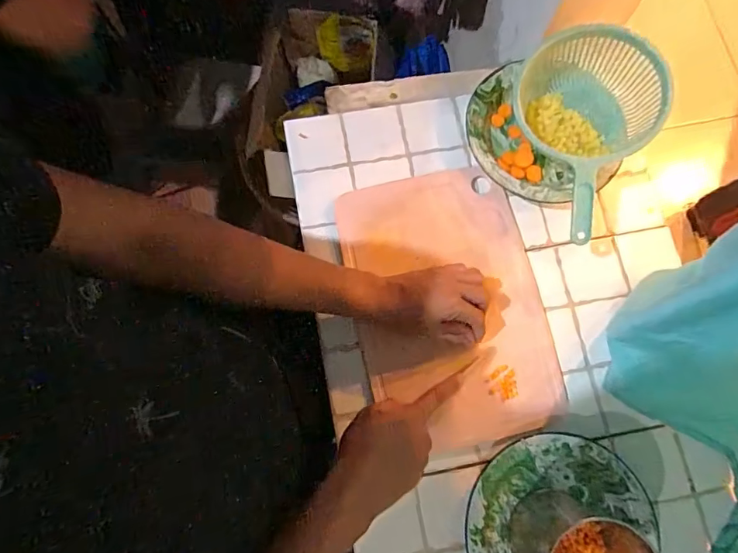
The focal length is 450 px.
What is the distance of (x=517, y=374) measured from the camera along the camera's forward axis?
0.572 metres

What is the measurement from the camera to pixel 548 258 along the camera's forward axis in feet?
2.013

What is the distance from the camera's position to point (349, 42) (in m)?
1.009

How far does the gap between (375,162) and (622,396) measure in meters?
0.443

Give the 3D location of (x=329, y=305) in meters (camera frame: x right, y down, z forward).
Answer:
(-0.044, 0.032, 0.495)

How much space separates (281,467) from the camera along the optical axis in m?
0.404

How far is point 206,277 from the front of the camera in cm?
40.7

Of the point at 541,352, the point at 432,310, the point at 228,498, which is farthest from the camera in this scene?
the point at 541,352

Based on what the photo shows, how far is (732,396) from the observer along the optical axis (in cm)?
46.8

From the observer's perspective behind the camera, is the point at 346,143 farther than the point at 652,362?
Yes

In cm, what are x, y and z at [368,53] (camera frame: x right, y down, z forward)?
(-0.1, -50.8, 103.1)

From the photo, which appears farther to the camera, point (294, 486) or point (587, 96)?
point (587, 96)

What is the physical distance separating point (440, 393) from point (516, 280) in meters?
0.201

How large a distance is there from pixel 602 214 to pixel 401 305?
1.067 ft

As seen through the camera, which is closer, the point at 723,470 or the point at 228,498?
the point at 228,498

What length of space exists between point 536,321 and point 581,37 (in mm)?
372

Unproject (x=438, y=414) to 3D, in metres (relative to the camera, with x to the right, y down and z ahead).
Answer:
(0.084, 0.168, 0.548)

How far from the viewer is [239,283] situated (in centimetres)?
42.1

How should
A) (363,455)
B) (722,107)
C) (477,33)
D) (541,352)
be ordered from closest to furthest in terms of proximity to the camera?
(363,455) → (541,352) → (477,33) → (722,107)

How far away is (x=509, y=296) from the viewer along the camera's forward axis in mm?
594

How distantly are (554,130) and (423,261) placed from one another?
26.1 cm

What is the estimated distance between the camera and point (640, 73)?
1.948 ft

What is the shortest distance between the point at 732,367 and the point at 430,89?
50.6 cm
